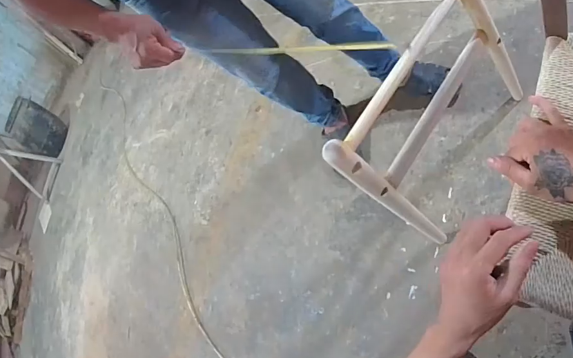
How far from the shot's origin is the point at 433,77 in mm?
1033

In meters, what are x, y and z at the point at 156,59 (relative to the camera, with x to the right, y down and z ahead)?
(-0.224, -0.182, 0.604)

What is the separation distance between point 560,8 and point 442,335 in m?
0.443

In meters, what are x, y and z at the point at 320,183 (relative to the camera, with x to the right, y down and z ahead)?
(0.107, 0.013, 1.234)

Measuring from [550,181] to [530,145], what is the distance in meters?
0.051

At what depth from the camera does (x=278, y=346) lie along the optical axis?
1.148 metres

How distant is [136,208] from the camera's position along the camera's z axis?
197.9cm

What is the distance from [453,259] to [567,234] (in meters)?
0.157

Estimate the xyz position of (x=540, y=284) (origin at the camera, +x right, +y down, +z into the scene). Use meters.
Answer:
(0.277, 0.132, 0.372)

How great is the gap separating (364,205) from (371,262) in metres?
0.169

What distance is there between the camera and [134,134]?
2.285 meters

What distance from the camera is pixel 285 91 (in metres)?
1.008

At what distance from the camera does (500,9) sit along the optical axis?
97.0cm

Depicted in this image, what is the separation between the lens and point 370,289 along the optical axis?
100.6 cm

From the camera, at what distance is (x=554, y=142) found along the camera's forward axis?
0.367 meters

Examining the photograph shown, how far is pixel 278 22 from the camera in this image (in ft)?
6.652
